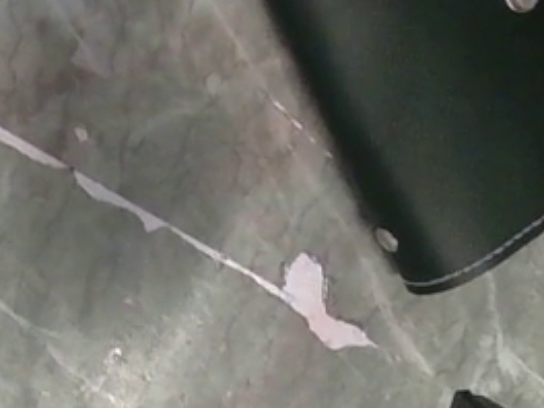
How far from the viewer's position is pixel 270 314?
0.217 metres

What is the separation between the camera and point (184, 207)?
20.4cm

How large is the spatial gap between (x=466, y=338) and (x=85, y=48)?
12.4 centimetres

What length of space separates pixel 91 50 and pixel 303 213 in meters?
0.062

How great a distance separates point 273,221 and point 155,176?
0.101 feet

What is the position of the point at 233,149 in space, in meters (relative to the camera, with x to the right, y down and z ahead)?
(-0.009, -0.012, 0.207)

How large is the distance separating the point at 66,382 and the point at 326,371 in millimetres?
66

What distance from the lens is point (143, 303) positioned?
8.04 inches

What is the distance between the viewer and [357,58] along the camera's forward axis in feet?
0.638

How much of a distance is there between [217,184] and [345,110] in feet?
0.109

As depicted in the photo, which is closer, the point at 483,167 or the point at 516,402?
the point at 483,167

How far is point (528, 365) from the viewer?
0.248 m

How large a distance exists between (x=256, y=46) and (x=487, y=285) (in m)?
0.090

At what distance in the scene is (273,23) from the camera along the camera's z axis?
0.205 meters

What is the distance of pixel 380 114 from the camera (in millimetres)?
198

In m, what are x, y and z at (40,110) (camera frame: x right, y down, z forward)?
(-0.049, -0.020, 0.189)

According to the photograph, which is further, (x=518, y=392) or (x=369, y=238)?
(x=518, y=392)

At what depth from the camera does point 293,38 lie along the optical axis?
196 millimetres

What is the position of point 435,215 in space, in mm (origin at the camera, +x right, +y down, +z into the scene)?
(37, 3, 206)

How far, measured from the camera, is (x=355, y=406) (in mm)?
230
